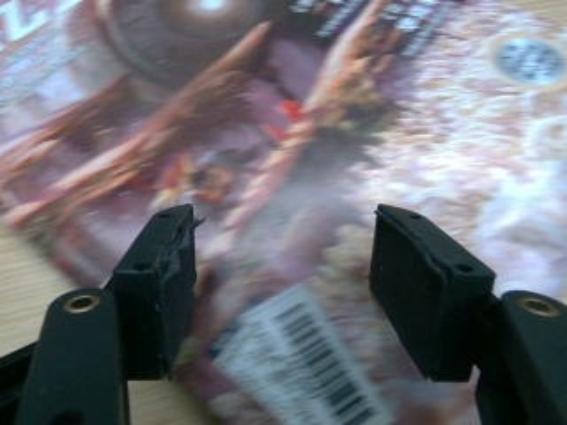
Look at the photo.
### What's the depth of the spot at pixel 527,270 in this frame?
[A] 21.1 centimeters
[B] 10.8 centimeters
B

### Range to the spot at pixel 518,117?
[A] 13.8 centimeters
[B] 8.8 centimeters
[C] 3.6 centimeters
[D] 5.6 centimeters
A

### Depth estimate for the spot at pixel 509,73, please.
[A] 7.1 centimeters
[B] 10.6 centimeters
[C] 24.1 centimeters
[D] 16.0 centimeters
D

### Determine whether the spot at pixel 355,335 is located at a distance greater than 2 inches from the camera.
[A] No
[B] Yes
B

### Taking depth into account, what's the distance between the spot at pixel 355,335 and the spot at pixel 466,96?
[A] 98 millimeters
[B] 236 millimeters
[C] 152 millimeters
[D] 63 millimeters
A

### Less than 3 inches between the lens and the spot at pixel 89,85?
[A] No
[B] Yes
A

